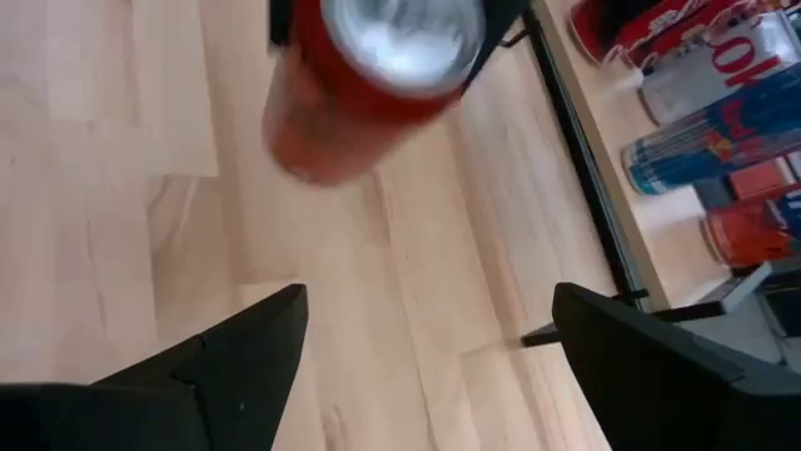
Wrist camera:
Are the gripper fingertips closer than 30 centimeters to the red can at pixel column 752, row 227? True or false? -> False
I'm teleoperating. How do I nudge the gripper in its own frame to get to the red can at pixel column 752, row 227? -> Right by 33.2 centimeters, down by 8.0 centimeters, forward by 26.8 centimeters
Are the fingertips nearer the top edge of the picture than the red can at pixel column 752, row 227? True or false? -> False
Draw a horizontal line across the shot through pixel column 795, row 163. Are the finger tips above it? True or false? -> False
